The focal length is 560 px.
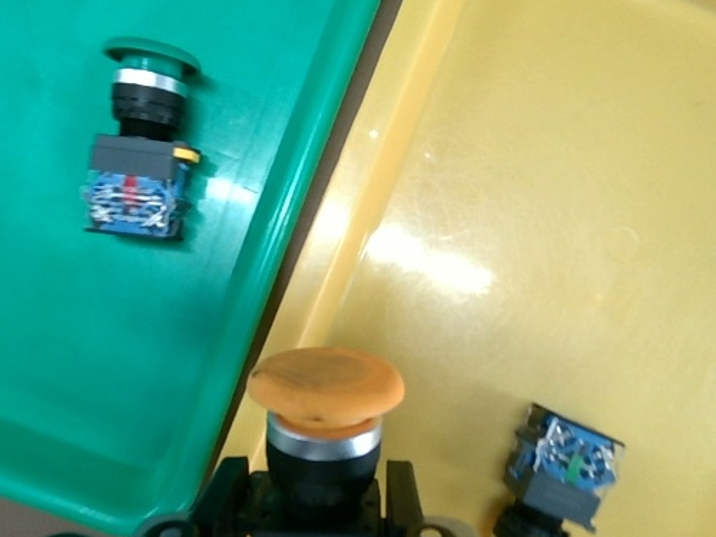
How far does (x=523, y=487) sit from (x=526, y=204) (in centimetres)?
12.5

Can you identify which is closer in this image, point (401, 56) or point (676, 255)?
point (401, 56)

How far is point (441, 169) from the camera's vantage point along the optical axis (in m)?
0.254

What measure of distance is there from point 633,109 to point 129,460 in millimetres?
281

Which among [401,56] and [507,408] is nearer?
[401,56]

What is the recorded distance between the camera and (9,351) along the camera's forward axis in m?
0.246

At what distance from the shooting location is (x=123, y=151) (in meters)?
0.222

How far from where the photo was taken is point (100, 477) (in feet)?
0.775

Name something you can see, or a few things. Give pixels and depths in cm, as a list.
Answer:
- button (325, 385): 13.6 cm
- green cap (153, 56): 22.4 cm

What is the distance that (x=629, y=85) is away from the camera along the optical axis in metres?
0.256

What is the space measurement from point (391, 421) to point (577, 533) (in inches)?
4.11

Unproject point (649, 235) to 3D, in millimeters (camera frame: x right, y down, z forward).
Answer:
(135, -15, 256)

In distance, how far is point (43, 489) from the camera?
0.224 metres

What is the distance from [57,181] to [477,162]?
19.0cm

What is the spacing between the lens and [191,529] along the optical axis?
11.6cm

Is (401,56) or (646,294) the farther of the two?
(646,294)

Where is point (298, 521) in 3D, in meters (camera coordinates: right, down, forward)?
(-0.015, 0.063, 0.134)

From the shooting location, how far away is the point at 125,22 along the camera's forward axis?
25.0cm
